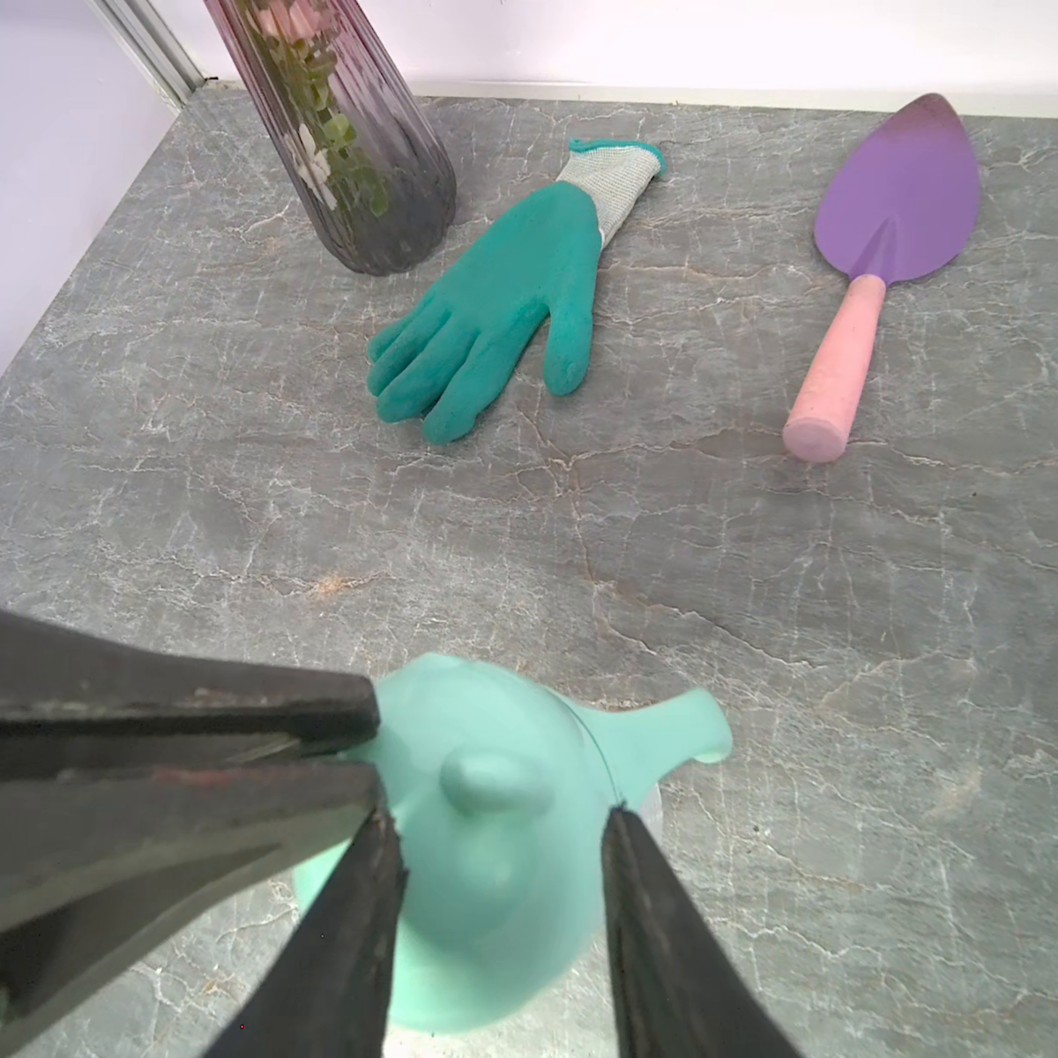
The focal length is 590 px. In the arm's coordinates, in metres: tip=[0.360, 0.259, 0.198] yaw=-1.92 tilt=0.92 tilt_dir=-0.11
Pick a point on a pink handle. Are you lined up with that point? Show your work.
Pink handle: at (823, 409)
Going straight down, the gripper lands at: (628, 821)
Offset right in the image ≈ 0.098 m
Offset up in the image ≈ 0.151 m
Image right, in the arm's axes = (cos(yaw), sin(yaw)) = (cos(-1.92), sin(-1.92)) = (-0.342, -0.940)
Image up, in the arm's axes = (-sin(yaw), cos(yaw)) = (0.940, -0.342)
Move = offset right × image right + offset up × image up = 0.098 × (-0.342, -0.940) + 0.151 × (0.940, -0.342) = (0.108, -0.144) m
Goal = tip + move = (0.360, 0.259) + (0.108, -0.144) = (0.468, 0.115) m
Length of the move = √(0.108² + (-0.144)²) = 0.180 m
Lined up (within 0.02 m)? 0.180 ≥ 0.02, so no
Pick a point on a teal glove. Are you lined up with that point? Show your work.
Teal glove: at (448, 354)
Going straight down, the gripper lands at: (628, 821)
Offset right in the image ≈ -0.085 m
Offset up in the image ≈ 0.234 m
Image right, in the arm's axes = (cos(yaw), sin(yaw)) = (cos(-1.92), sin(-1.92)) = (-0.342, -0.940)
Image up, in the arm's axes = (-sin(yaw), cos(yaw)) = (0.940, -0.342)
Move = offset right × image right + offset up × image up = -0.085 × (-0.342, -0.940) + 0.234 × (0.940, -0.342) = (0.249, 0.000) m
Goal = tip + move = (0.360, 0.259) + (0.249, 0.000) = (0.609, 0.259) m
Length of the move = √(0.249² + 0.000²) = 0.249 m
Lined up (within 0.02 m)? 0.249 ≥ 0.02, so no
